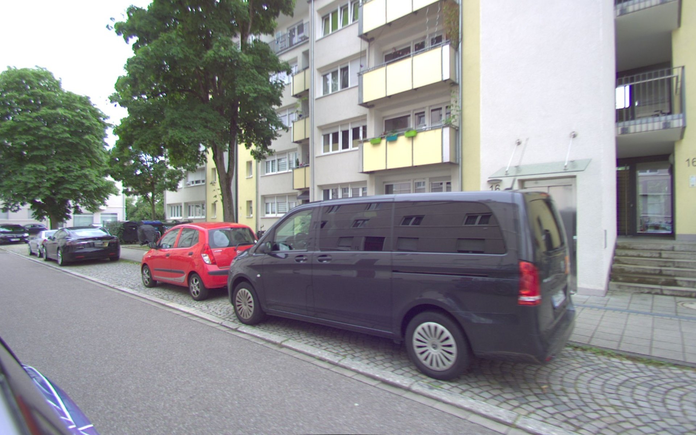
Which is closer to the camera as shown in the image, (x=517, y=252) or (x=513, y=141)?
(x=517, y=252)

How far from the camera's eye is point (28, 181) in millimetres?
33649

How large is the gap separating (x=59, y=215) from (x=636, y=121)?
158 feet

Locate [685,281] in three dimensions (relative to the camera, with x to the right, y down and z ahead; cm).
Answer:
(623, 115, 656)

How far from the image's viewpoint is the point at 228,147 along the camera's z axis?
17.2m

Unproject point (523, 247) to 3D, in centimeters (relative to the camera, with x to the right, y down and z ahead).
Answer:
(152, 25, 304)

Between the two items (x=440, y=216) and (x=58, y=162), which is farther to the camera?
(x=58, y=162)

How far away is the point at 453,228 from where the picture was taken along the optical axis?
11.6ft

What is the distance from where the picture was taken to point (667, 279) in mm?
6652

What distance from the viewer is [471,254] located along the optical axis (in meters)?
3.33

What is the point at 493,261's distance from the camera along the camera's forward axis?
10.5 feet

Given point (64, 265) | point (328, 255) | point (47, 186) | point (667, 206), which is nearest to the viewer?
point (328, 255)

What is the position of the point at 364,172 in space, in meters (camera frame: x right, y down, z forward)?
(0.93, -1.77, 15.04)

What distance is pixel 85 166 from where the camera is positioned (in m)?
37.1

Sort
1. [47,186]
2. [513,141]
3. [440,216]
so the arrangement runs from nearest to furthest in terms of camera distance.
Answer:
[440,216] → [513,141] → [47,186]

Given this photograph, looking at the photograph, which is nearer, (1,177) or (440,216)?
(440,216)

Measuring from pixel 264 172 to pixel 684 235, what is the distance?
21.4 metres

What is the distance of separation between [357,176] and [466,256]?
12568mm

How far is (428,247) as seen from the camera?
141 inches

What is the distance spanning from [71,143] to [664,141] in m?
44.2

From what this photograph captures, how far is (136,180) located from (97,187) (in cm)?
1345

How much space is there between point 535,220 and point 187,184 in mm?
32943

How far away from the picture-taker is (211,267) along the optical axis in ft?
23.2
